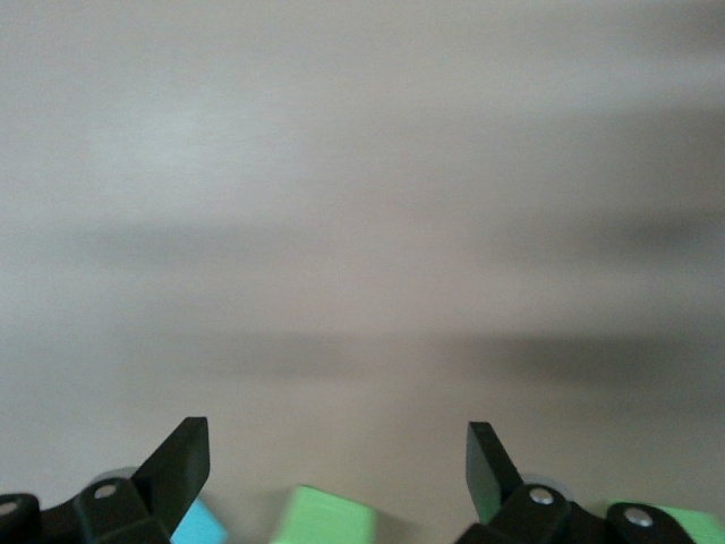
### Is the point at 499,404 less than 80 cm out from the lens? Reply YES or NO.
YES

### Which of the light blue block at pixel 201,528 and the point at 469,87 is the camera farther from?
The farther one is the light blue block at pixel 201,528.

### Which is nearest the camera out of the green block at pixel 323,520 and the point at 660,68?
It's the point at 660,68.

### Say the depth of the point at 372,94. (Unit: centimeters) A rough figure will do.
Maybe 28 cm.

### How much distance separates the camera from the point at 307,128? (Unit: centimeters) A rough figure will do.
Somewhere near 29 cm.

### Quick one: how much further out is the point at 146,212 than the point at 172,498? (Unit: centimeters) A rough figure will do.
It's 19 cm farther away.

